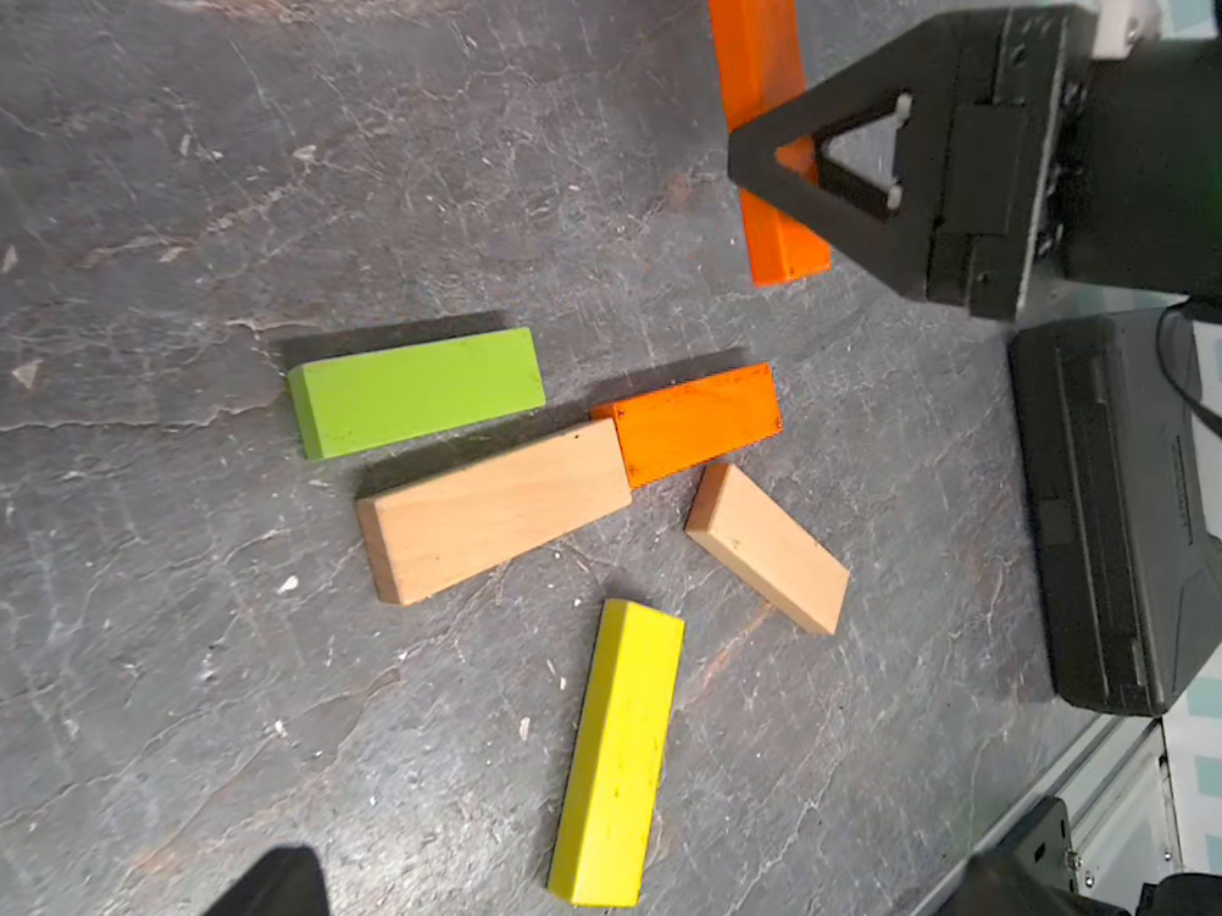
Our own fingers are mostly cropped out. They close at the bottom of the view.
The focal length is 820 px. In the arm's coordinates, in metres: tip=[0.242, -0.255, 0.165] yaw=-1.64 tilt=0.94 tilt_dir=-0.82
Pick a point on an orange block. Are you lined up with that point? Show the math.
Orange block: at (693, 422)
Spot straight below the gripper: (225, 726)
Error right in the picture ≈ 0.154 m
Error up in the picture ≈ 0.088 m
Picture right, in the arm's axes = (cos(yaw), sin(yaw)) = (cos(-1.64), sin(-1.64)) = (-0.069, -0.998)
Picture up, in the arm's axes = (-sin(yaw), cos(yaw)) = (0.998, -0.069)
Move = error right × picture right + error up × picture up = 0.154 × (-0.069, -0.998) + 0.088 × (0.998, -0.069) = (0.077, -0.160) m
Target = tip + move = (0.242, -0.255) + (0.077, -0.160) = (0.319, -0.415) m
Distance to move = √(0.077² + (-0.160)²) = 0.178 m
Lined up (within 0.02 m)? 0.178 ≥ 0.02, so no
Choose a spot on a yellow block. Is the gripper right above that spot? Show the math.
Yellow block: at (637, 656)
Spot straight below the gripper: (225, 726)
Error right in the picture ≈ 0.128 m
Error up in the picture ≈ 0.009 m
Picture right, in the arm's axes = (cos(yaw), sin(yaw)) = (cos(-1.64), sin(-1.64)) = (-0.069, -0.998)
Picture up, in the arm's axes = (-sin(yaw), cos(yaw)) = (0.998, -0.069)
Move = error right × picture right + error up × picture up = 0.128 × (-0.069, -0.998) + 0.009 × (0.998, -0.069) = (0.000, -0.128) m
Target = tip + move = (0.242, -0.255) + (0.000, -0.128) = (0.242, -0.383) m
Distance to move = √(0.000² + (-0.128)²) = 0.128 m
Lined up (within 0.02 m)? 0.128 ≥ 0.02, so no
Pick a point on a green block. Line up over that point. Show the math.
Green block: at (384, 398)
Spot straight below the gripper: (225, 726)
Error right in the picture ≈ 0.033 m
Error up in the picture ≈ 0.080 m
Picture right, in the arm's axes = (cos(yaw), sin(yaw)) = (cos(-1.64), sin(-1.64)) = (-0.069, -0.998)
Picture up, in the arm's axes = (-sin(yaw), cos(yaw)) = (0.998, -0.069)
Move = error right × picture right + error up × picture up = 0.033 × (-0.069, -0.998) + 0.080 × (0.998, -0.069) = (0.078, -0.038) m
Target = tip + move = (0.242, -0.255) + (0.078, -0.038) = (0.320, -0.293) m
Distance to move = √(0.078² + (-0.038)²) = 0.087 m
Already lined up (within 0.02 m)? 0.087 ≥ 0.02, so no
